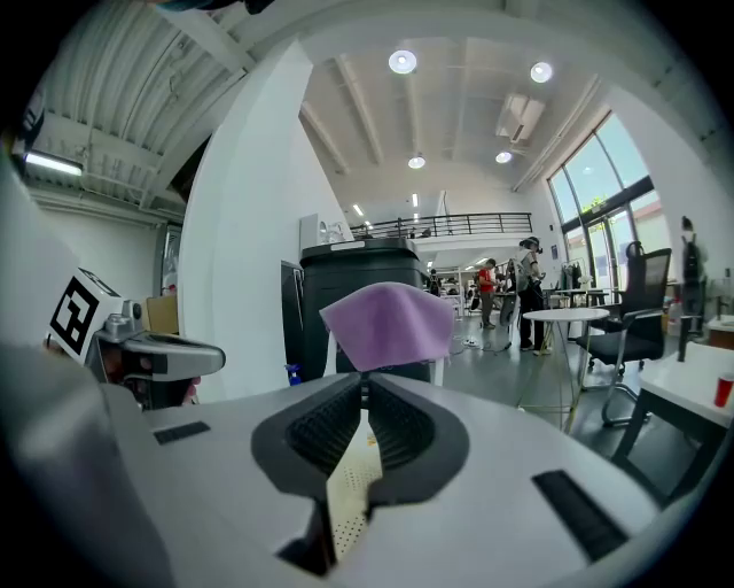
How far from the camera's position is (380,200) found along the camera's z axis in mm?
5871

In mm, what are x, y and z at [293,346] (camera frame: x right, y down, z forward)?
(-445, 330, 946)

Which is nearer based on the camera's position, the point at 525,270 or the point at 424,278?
the point at 424,278

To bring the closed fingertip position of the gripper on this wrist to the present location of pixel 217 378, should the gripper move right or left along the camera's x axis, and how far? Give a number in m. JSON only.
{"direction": "left", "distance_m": 0.348}

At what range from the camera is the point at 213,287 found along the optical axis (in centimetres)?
32.2

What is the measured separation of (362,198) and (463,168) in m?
3.640

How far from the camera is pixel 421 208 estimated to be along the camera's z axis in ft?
18.703

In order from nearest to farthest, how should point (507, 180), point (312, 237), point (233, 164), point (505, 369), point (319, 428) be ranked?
point (319, 428), point (233, 164), point (505, 369), point (312, 237), point (507, 180)

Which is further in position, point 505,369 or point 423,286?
point 505,369

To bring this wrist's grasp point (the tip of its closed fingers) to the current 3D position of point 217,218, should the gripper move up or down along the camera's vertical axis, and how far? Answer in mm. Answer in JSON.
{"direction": "up", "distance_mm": 227}

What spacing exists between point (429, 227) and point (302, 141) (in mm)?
4691

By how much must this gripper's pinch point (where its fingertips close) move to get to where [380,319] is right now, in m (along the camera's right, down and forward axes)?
(0.025, -0.007, 0.162)

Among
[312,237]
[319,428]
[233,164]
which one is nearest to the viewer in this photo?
[319,428]

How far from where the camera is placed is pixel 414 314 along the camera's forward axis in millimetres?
266

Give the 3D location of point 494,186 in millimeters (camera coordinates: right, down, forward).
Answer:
(4181, -3434, 4464)

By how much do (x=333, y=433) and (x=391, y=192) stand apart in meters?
6.606

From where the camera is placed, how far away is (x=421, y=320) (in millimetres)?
267

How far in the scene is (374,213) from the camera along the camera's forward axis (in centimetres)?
622.3

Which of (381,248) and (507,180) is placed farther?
(507,180)

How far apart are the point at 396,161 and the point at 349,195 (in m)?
2.088

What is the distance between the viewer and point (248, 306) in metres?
0.416

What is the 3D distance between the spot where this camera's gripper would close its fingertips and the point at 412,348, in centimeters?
15.2

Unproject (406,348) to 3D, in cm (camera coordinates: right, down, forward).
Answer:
(5.5, 8.5, 24.2)

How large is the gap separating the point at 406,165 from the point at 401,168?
0.170 m

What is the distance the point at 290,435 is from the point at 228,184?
555mm

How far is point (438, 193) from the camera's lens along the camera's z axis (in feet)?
17.207

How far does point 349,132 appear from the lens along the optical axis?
4007mm
